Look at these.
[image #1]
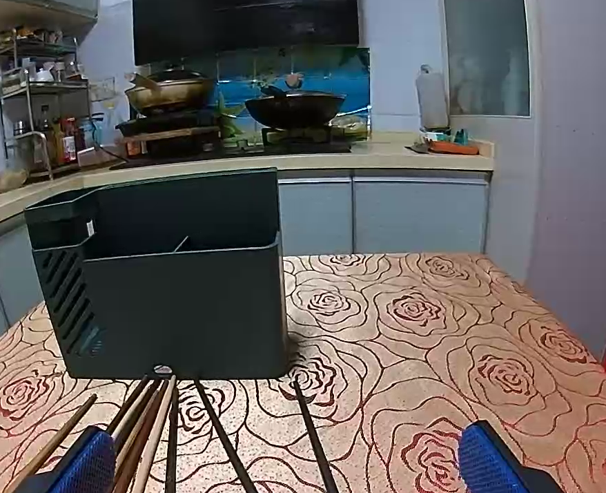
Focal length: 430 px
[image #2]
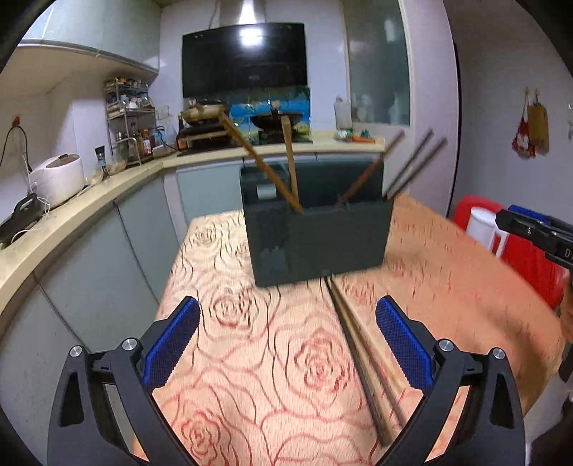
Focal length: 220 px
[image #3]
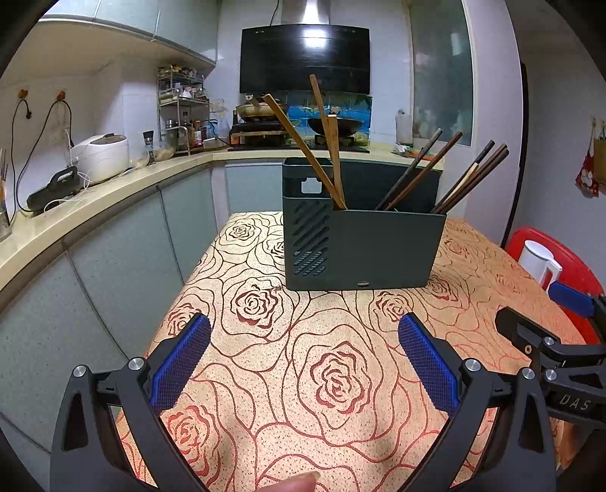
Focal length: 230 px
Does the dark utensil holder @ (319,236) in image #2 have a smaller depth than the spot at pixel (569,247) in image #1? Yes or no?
Yes
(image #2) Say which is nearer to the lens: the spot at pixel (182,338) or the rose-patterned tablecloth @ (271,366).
The spot at pixel (182,338)
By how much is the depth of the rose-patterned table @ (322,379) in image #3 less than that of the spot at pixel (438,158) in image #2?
632 millimetres
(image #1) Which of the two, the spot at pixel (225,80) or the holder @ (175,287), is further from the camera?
The spot at pixel (225,80)
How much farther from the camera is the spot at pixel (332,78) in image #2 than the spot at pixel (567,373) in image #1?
973 millimetres
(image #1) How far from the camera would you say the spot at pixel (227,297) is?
315 millimetres
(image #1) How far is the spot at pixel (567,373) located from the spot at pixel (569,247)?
662 millimetres
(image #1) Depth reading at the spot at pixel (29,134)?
1218 millimetres
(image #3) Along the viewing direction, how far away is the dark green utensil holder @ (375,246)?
275 millimetres
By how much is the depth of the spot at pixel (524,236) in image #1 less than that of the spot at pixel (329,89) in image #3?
328 millimetres
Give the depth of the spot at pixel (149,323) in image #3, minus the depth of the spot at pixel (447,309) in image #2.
400 millimetres
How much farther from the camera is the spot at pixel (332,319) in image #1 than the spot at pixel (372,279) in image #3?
135 millimetres
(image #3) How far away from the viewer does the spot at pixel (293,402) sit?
171 millimetres
